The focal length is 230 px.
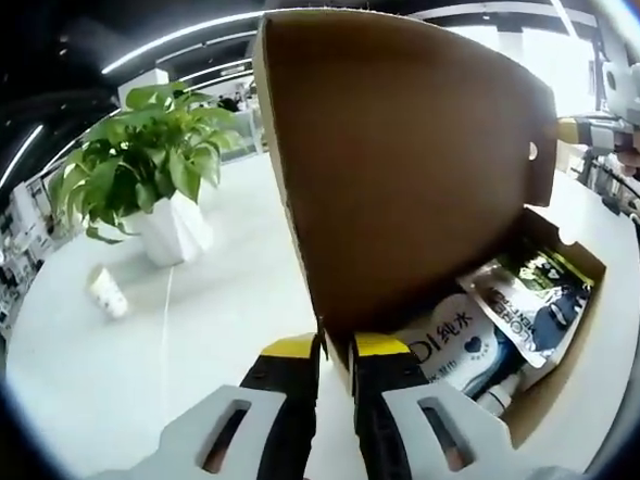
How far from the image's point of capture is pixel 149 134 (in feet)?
0.763

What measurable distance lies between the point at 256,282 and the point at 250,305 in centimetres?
4.0

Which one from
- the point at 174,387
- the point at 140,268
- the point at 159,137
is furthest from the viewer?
the point at 140,268

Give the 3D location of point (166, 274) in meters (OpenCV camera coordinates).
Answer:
(-0.279, 0.064, 0.349)

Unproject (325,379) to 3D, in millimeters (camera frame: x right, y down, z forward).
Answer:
(4, 135, 194)

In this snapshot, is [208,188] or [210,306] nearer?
[210,306]

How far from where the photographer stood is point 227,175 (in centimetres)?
73.3

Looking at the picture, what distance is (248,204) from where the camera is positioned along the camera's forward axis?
51.2 cm

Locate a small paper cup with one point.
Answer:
(108, 295)

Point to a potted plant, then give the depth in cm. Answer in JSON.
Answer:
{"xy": [151, 171], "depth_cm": 25.6}

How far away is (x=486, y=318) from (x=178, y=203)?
0.424m

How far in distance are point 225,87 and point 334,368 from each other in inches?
245.44

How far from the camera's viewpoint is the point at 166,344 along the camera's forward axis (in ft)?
0.764

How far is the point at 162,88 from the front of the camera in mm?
201

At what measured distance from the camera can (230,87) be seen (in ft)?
14.765

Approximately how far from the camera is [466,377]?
11.8cm

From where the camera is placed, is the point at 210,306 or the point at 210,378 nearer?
the point at 210,378

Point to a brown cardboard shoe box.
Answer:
(564, 355)

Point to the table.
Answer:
[135,382]

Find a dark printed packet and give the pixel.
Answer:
(531,306)

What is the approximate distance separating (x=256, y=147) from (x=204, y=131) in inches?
79.04

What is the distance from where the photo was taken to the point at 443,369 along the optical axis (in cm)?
12.9
